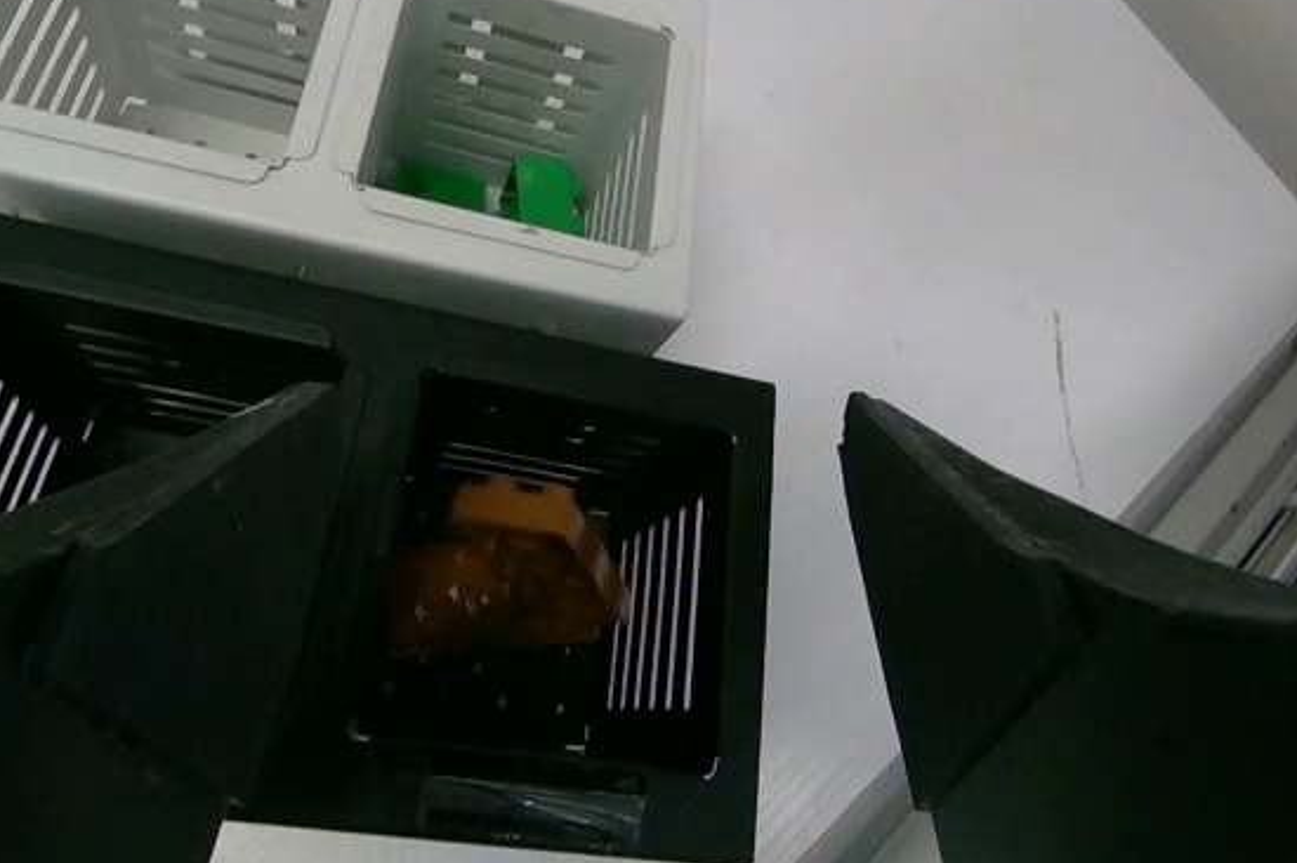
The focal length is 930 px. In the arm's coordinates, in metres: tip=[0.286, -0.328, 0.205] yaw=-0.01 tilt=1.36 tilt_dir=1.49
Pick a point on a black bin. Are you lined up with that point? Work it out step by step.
Black bin: at (741, 635)
Where the gripper would land if it went straight down: (456, 573)
Gap right in the image ≈ 0.053 m
Gap up in the image ≈ -0.023 m
Image right, in the arm's axes = (cos(yaw), sin(yaw)) = (cos(-0.01), sin(-0.01)) = (1.000, -0.010)
Image up, in the arm's axes = (-sin(yaw), cos(yaw)) = (0.010, 1.000)
Move = gap right × image right + gap up × image up = 0.053 × (1.000, -0.010) + (-0.023) × (0.010, 1.000) = (0.053, -0.024) m
New position = tip + move = (0.286, -0.328) + (0.053, -0.024) = (0.339, -0.352) m
Distance to move = √(0.053² + (-0.024)²) = 0.058 m
Lined up (within 0.02 m)? 0.058 ≥ 0.02, so no
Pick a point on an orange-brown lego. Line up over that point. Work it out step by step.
Orange-brown lego: at (505, 564)
Where the gripper would land if it went straight down: (456, 573)
Gap right in the image ≈ 0.012 m
Gap up in the image ≈ 0.002 m
Image right, in the arm's axes = (cos(yaw), sin(yaw)) = (cos(-0.01), sin(-0.01)) = (1.000, -0.010)
Image up, in the arm's axes = (-sin(yaw), cos(yaw)) = (0.010, 1.000)
Move = gap right × image right + gap up × image up = 0.012 × (1.000, -0.010) + 0.002 × (0.010, 1.000) = (0.012, 0.002) m
New position = tip + move = (0.286, -0.328) + (0.012, 0.002) = (0.298, -0.326) m
Distance to move = √(0.012² + 0.002²) = 0.012 m
Lined up already (within 0.02 m)? 0.012 < 0.02, so yes
